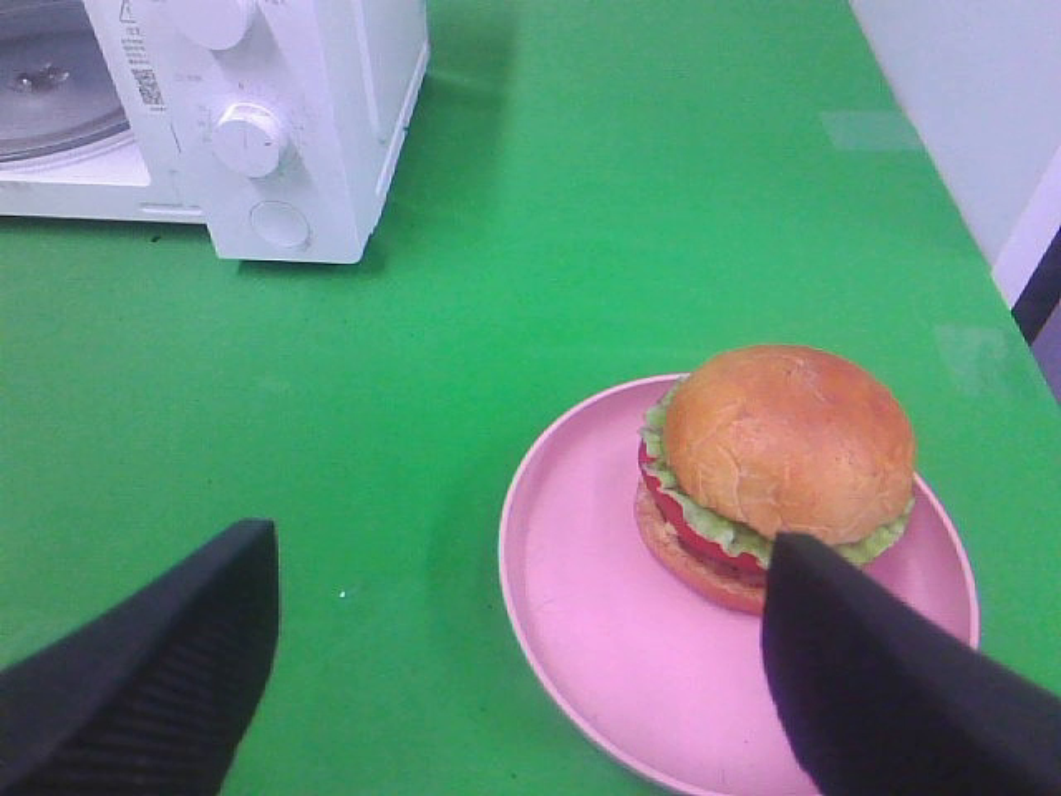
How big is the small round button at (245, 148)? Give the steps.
Actual size ~ 3.8 cm
Edges: (234, 171), (265, 109)
Size in pixels = sqrt((265 - 234)**2 + (171 - 109)**2) = 69 px
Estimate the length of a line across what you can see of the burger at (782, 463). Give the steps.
Actual size ~ 13.3 cm
Edges: (640, 529), (902, 408)
Size in pixels = sqrt((902 - 640)**2 + (529 - 408)**2) = 289 px
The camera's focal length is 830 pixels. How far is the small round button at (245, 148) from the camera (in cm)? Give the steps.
Distance = focal length * actual size / size in pixels = 830 * 3.8 / 69 = 45.7 cm
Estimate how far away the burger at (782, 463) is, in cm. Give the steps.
Distance = focal length * actual size / size in pixels = 830 * 13.3 / 289 = 38.2 cm
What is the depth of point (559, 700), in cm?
35.0
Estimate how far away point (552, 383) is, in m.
0.490
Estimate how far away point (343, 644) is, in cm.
38.8
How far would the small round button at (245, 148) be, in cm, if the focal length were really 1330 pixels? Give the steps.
Distance = focal length * actual size / size in pixels = 1330 * 3.8 / 69 = 73.2 cm
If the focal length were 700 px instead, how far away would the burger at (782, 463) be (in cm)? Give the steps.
Distance = focal length * actual size / size in pixels = 700 * 13.3 / 289 = 32.2 cm
